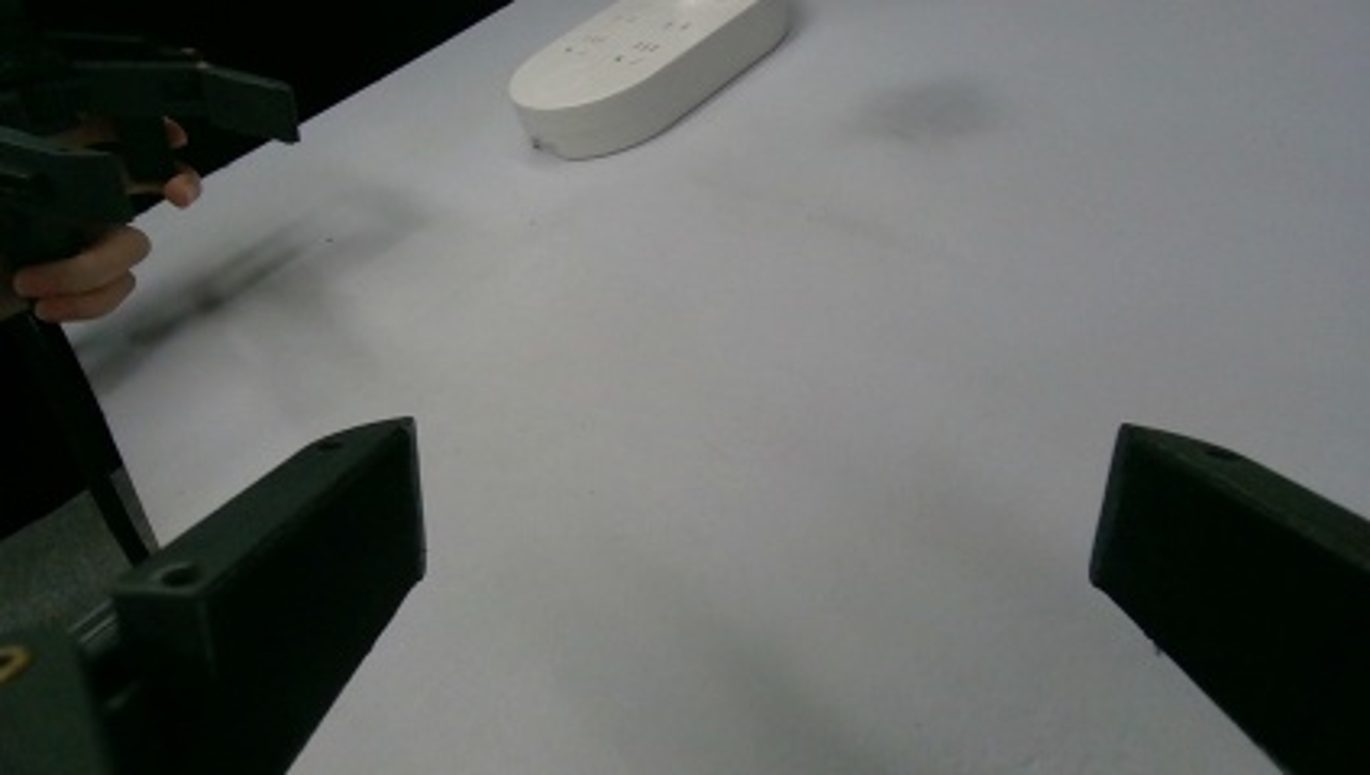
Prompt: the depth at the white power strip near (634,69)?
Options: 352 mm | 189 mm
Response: 352 mm

